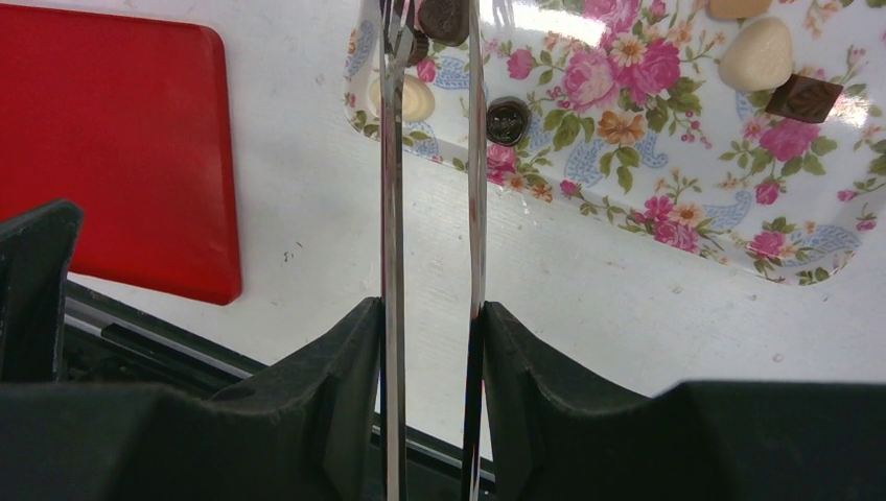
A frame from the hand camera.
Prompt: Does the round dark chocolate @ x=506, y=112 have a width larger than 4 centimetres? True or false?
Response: false

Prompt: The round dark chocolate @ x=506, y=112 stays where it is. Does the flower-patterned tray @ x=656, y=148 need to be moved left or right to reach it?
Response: left

